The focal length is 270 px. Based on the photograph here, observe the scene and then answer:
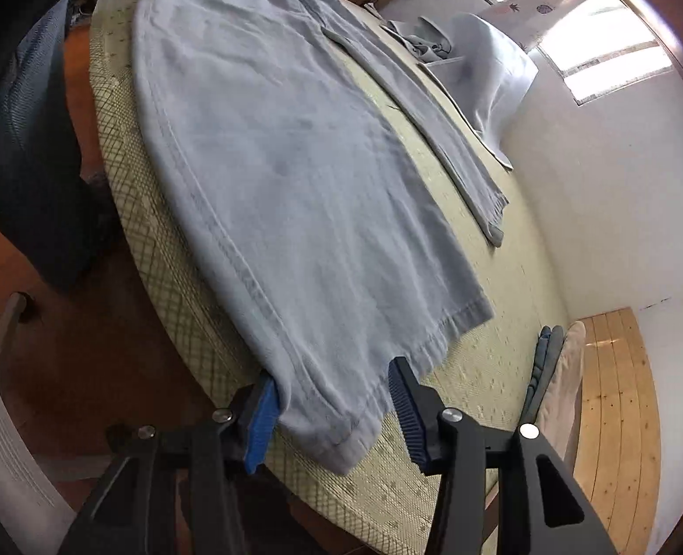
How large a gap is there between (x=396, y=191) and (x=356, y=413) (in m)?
0.190

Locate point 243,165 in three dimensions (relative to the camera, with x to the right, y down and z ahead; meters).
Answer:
(-0.059, -0.069, 0.146)

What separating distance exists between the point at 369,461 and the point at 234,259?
13.9 centimetres

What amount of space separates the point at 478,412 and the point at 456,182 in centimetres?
32.0

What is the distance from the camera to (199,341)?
0.352ft

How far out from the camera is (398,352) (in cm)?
17.8

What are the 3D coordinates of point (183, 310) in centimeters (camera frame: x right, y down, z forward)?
(-7.2, 1.5, 10.7)

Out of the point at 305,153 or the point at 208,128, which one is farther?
the point at 305,153

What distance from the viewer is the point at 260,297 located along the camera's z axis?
0.128 m

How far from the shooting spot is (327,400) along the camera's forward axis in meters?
0.130

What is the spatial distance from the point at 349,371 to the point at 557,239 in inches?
60.88

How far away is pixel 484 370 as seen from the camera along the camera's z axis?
0.257 meters

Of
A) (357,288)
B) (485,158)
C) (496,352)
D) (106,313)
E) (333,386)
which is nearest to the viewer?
(106,313)

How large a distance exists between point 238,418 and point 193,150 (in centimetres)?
14.1

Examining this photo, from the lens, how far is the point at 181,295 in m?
0.108

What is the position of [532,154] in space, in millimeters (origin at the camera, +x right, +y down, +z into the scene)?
(989, -652, 1030)

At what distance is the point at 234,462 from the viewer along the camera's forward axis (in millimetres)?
56

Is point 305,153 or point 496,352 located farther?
point 496,352

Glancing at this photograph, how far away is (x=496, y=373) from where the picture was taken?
28.0 centimetres

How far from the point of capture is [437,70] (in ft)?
2.434

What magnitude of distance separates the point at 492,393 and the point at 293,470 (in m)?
0.257

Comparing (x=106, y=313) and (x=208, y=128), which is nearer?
(x=106, y=313)

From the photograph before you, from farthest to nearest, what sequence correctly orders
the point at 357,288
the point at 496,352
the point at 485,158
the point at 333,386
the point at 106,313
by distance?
the point at 485,158
the point at 496,352
the point at 357,288
the point at 333,386
the point at 106,313
